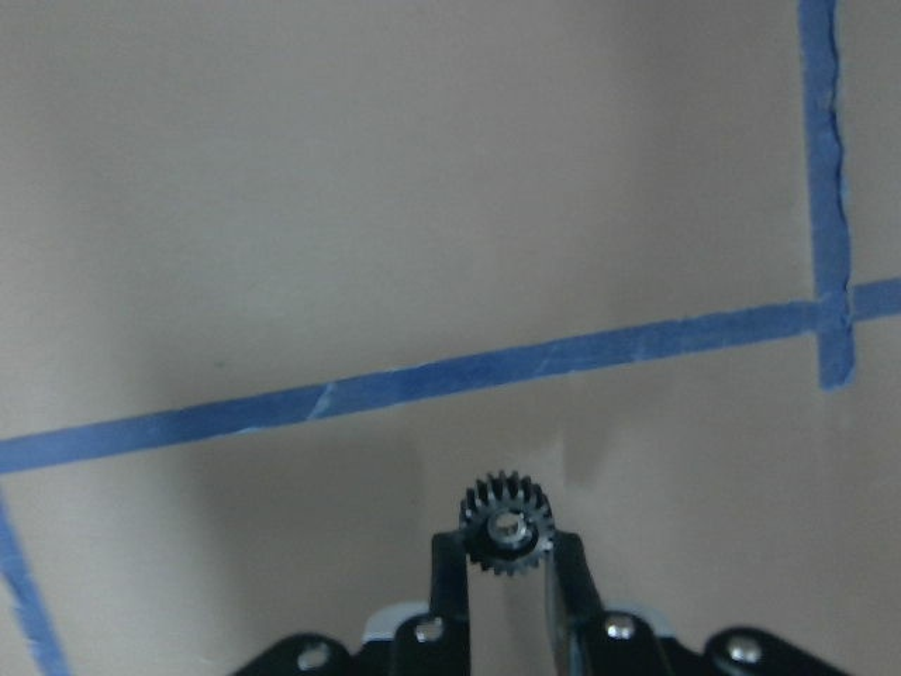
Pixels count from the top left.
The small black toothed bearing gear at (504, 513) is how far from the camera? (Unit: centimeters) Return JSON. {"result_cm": 15.7}
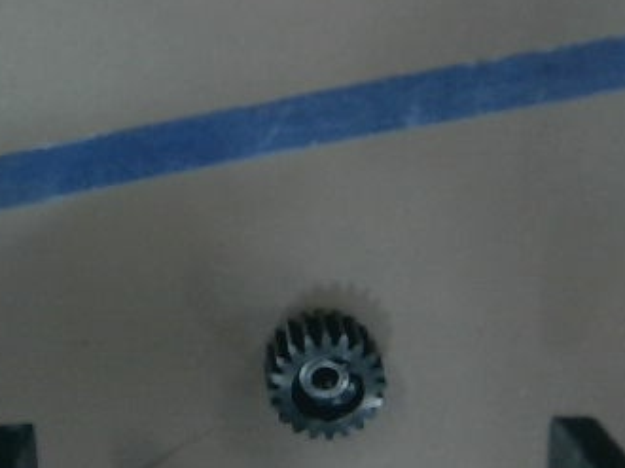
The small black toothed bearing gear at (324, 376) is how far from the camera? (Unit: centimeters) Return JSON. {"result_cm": 16.8}
